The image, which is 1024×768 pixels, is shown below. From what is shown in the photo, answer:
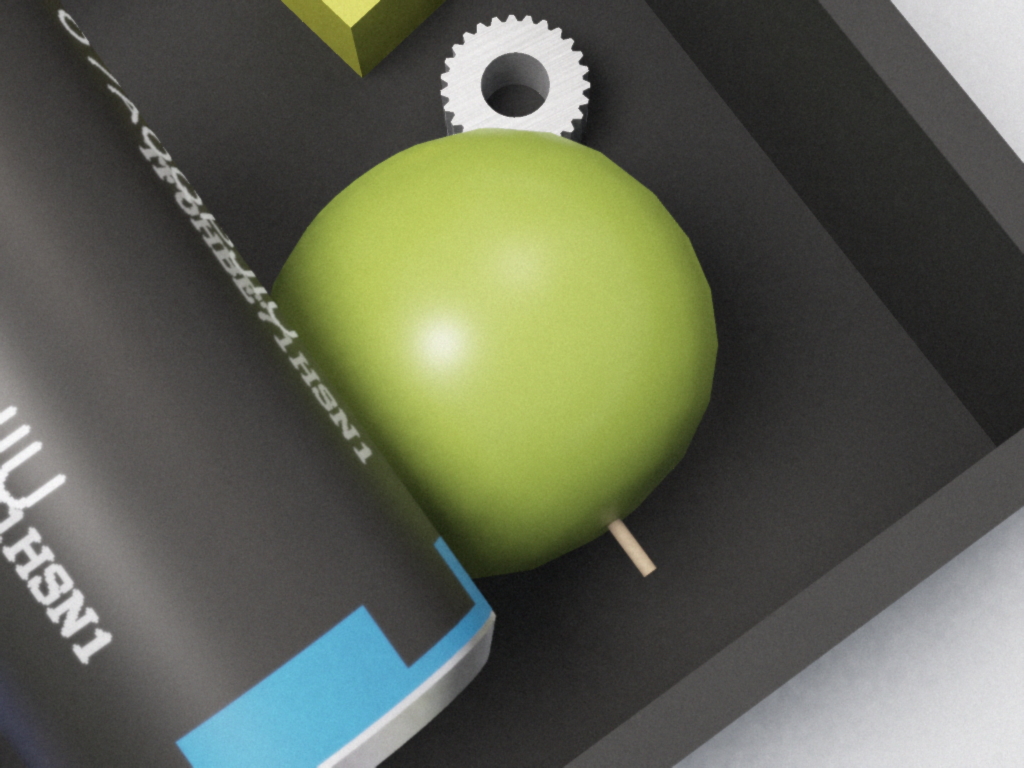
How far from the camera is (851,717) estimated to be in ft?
1.156

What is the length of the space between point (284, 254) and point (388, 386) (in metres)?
0.086

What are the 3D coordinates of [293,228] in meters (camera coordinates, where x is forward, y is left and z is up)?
(0.370, 0.042, 0.030)

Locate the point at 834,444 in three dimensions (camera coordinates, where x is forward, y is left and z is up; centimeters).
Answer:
(36.0, -6.0, -1.1)

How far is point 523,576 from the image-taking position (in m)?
0.355

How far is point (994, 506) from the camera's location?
0.934 feet

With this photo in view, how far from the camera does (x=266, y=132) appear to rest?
1.227 ft

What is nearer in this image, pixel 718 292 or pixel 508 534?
pixel 508 534

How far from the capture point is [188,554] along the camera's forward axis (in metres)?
0.246

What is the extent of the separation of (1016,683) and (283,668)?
6.39 inches

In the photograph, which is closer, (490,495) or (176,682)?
(176,682)

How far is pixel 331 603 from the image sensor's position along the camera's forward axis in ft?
0.825

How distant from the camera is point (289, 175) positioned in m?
0.372

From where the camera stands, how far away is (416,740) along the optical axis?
34.9cm

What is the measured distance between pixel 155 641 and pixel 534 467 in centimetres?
7.1

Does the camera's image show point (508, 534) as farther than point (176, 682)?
Yes

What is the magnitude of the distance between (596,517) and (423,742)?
0.219 feet

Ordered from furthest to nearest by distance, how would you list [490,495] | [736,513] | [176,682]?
[736,513] → [490,495] → [176,682]

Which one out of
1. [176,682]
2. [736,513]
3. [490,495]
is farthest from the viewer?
[736,513]

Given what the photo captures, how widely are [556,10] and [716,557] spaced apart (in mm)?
111

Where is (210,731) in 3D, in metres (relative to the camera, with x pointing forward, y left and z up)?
(0.246, 0.038, -0.044)

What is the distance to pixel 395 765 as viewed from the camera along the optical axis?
34.8 cm
